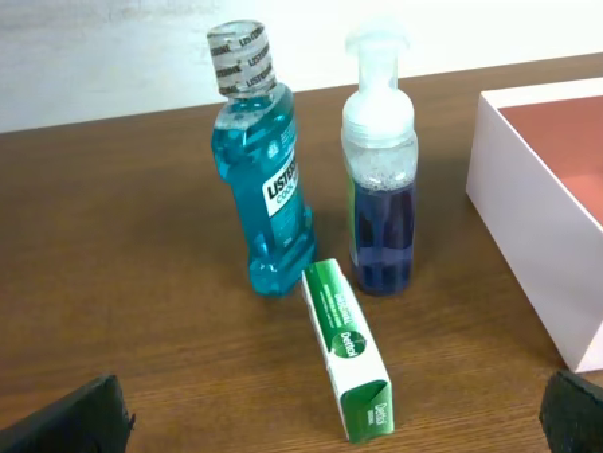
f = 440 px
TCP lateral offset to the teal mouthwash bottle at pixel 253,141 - 4.7 centimetres to the left
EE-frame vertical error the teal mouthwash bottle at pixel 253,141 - 1.7 centimetres up
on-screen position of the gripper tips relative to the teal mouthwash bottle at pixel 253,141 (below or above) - below
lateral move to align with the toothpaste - 0.6 centimetres to the right
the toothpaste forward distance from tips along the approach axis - 9.5 centimetres
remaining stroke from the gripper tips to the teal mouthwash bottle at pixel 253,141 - 16.7 centimetres
